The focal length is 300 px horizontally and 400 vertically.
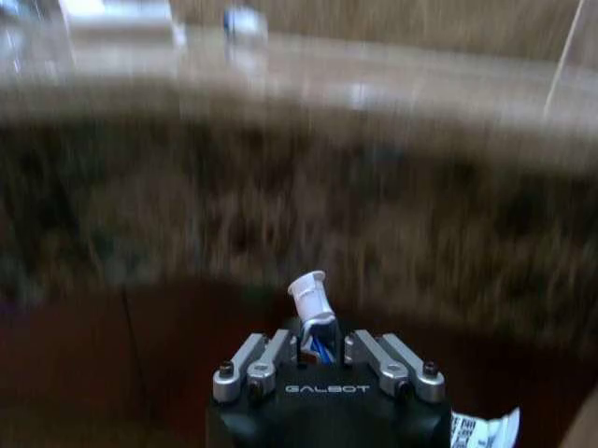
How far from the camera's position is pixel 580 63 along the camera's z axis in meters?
0.511

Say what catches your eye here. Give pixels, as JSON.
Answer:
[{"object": "white tube", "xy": [308, 292]}]
